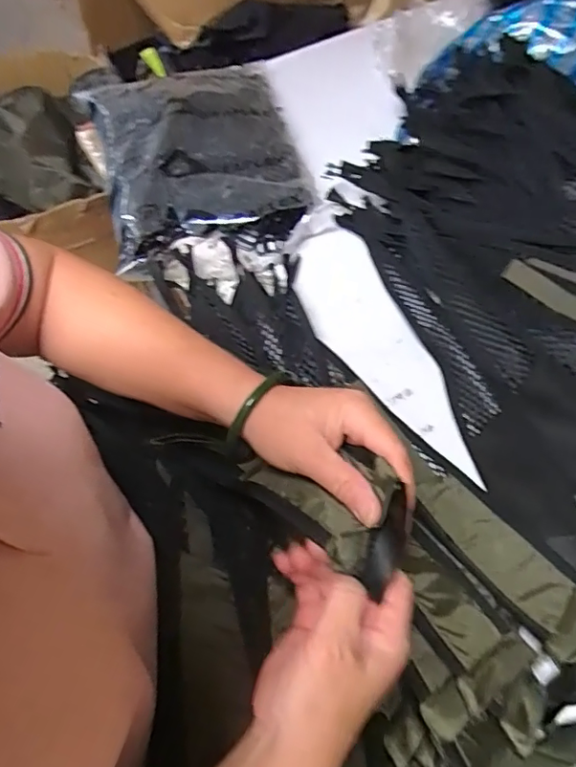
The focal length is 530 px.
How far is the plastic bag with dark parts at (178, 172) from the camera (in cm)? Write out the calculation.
Endpoints: (89, 76), (146, 275)
Physical span ~ 27.7 cm
Apparent span = sqrt((146 - 89)**2 + (275 - 76)**2) = 207 px
Depth = focal length * physical span / apparent span = 530 * 27.7 / 207 = 70.9 cm
